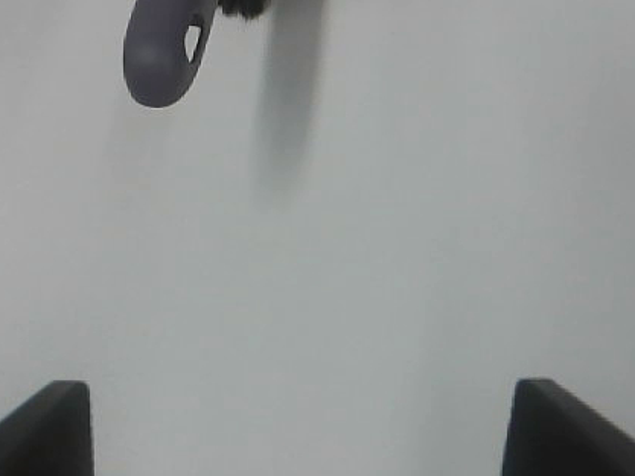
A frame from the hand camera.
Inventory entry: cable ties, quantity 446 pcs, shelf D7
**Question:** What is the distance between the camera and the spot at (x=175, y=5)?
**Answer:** The scene depth at the spot at (x=175, y=5) is 0.300 metres.

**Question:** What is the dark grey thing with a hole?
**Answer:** A rounded handle end

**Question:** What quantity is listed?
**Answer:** The listed quantity is 446 pcs.

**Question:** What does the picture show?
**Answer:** A mostly bare pale grey surface with a dark, rounded handle end with a hole at the top left, a bit of something black beside it, and two dark gripper tips at the bottom corners.

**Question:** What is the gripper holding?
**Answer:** Nothing

